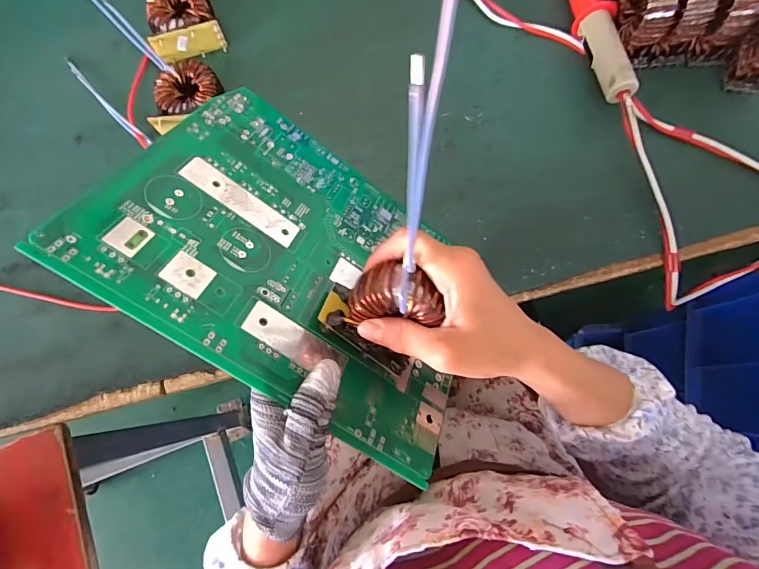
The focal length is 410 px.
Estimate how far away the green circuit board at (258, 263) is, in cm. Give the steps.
Endpoints: (24, 237), (430, 475)
Physical span ≈ 36.6 cm
Apparent span = √((430 − 24)² + (475 − 237)²) = 471 px
Distance from the camera = focal length × physical span ÷ apparent span = 410 × 36.6 ÷ 471 = 31.9 cm
